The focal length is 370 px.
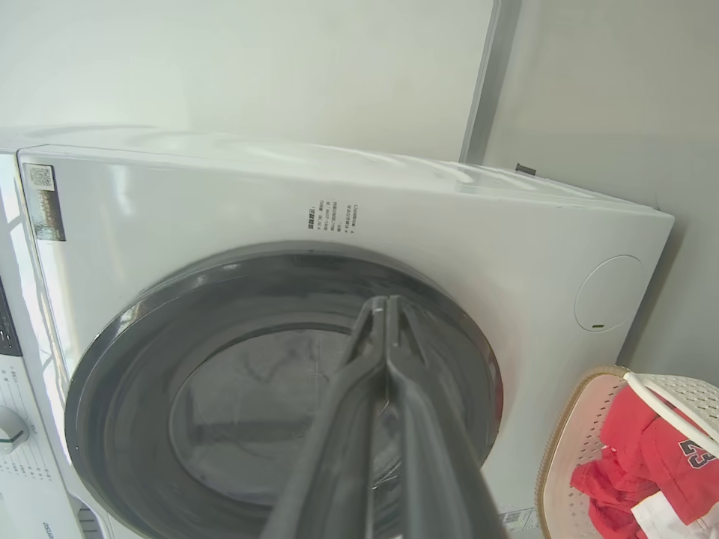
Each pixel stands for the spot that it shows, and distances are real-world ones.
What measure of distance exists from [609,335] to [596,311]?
0.174 feet

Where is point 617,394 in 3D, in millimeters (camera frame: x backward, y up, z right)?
(-406, -151, 314)

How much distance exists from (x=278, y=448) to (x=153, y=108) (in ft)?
2.516

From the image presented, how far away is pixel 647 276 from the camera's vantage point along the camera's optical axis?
0.461 m

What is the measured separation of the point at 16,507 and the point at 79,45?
839mm

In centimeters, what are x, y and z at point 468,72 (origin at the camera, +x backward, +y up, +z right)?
(-88.9, 46.8, 26.0)

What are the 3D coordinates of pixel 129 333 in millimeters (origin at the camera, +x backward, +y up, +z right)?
(-374, -62, -220)

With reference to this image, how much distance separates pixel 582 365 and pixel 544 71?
2.158ft

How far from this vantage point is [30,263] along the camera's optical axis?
39.2cm

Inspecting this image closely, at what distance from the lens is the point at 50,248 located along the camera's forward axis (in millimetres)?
387

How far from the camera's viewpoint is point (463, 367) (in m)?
0.432

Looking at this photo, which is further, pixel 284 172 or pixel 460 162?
pixel 460 162

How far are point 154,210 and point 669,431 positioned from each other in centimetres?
55.8

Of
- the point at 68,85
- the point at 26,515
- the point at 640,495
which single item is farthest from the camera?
the point at 68,85

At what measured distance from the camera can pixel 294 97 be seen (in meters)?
0.880

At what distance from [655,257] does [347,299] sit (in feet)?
1.366

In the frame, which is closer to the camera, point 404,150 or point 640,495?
point 640,495

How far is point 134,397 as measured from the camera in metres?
0.405

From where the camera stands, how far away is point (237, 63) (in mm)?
848

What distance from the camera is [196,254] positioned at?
39.4cm

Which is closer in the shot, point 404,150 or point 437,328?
point 437,328

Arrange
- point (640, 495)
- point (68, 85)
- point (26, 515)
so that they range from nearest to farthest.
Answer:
point (640, 495) → point (26, 515) → point (68, 85)

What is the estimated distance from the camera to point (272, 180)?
38.1 centimetres
